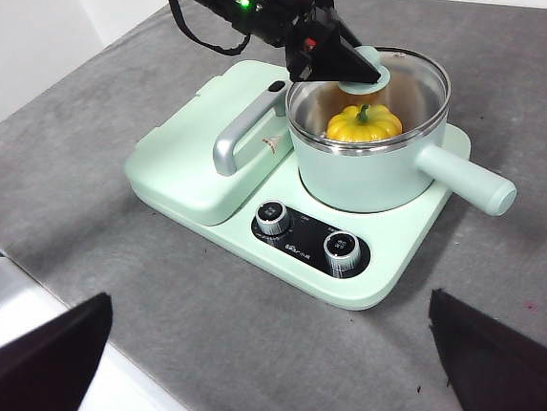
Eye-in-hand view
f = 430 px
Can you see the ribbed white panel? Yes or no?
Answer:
No.
